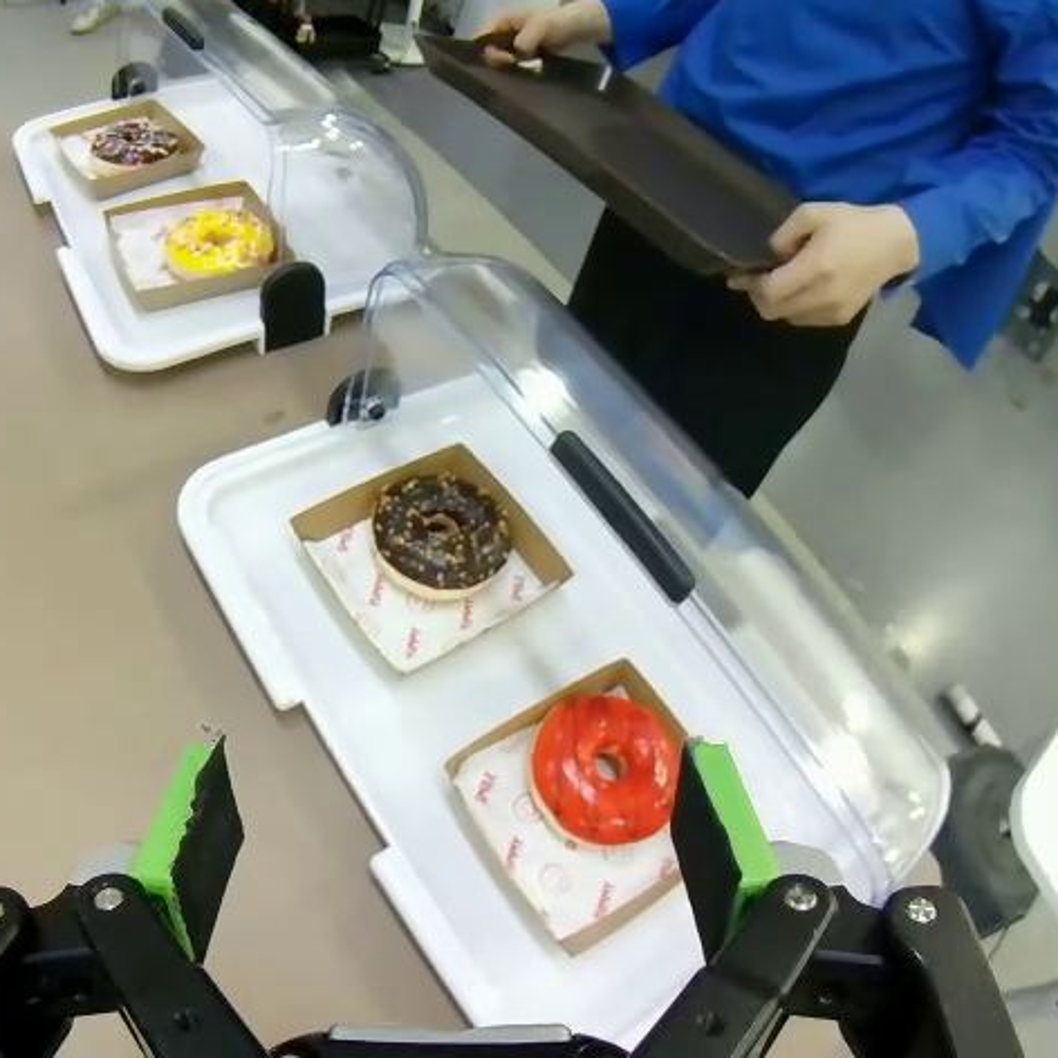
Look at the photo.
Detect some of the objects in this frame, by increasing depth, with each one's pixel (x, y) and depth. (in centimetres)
white tray with clear lid: [474, 353], 41.3 cm
cardboard box: [581, 895], 43.5 cm
red frosted donut: [604, 769], 46.6 cm
cardboard box: [411, 633], 51.6 cm
chocolate frosted donut: [438, 536], 52.6 cm
cardboard box: [178, 292], 62.8 cm
yellow frosted donut: [209, 243], 65.6 cm
chocolate frosted donut: [137, 142], 72.2 cm
cardboard box: [191, 153], 73.3 cm

